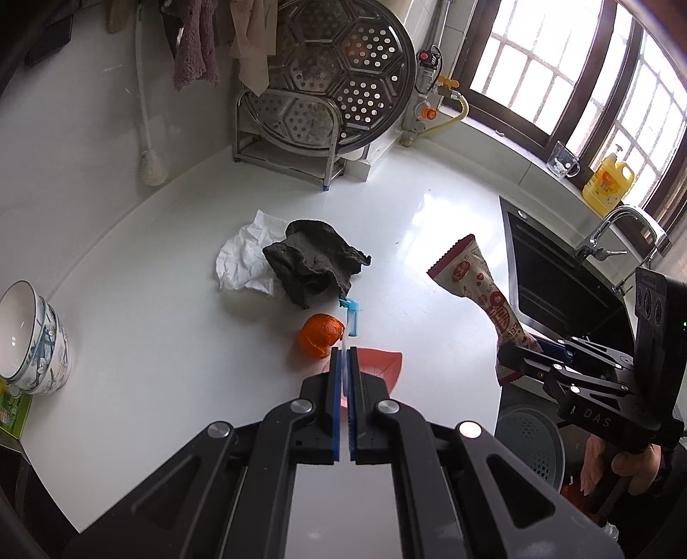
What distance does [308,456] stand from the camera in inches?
2.62

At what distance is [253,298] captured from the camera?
299 millimetres

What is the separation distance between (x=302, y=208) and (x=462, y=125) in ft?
1.789

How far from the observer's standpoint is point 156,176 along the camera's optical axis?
30.2 cm

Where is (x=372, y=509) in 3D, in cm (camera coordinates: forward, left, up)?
(18.5, -2.8, -21.2)

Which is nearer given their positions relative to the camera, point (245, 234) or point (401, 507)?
point (401, 507)

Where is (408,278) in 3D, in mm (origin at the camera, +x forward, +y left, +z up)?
(364, -93, 14)

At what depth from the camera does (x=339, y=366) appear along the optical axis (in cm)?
10.7

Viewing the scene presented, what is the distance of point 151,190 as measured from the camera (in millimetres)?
316

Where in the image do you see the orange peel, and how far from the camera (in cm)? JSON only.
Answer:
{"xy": [321, 341], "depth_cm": 24.8}

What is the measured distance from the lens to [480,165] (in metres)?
0.638

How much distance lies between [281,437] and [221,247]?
325 mm

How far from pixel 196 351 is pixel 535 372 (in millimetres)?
309

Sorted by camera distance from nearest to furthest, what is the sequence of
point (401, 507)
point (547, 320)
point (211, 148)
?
point (401, 507)
point (211, 148)
point (547, 320)

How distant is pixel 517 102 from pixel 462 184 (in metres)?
0.511

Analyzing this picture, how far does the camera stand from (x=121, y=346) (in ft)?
0.727

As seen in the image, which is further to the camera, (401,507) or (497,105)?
(497,105)

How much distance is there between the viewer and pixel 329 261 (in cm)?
33.7
